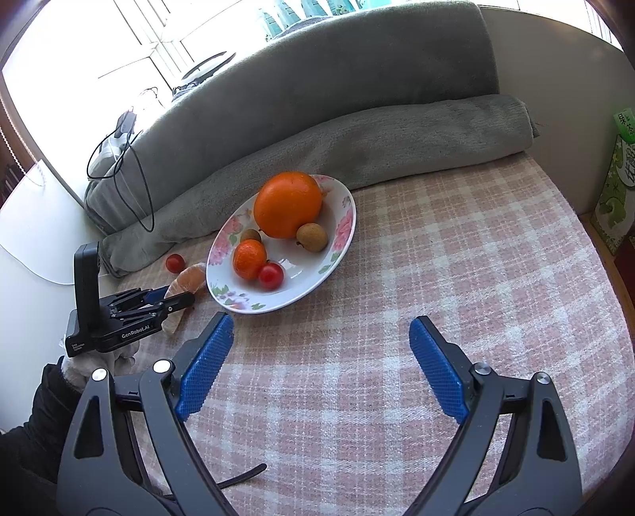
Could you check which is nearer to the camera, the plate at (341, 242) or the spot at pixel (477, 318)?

The spot at pixel (477, 318)

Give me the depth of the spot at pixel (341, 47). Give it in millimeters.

193 mm

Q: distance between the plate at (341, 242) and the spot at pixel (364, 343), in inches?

3 in

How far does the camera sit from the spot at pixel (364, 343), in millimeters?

176 mm

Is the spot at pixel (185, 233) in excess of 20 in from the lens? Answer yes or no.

No

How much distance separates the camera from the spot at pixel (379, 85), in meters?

0.23 m

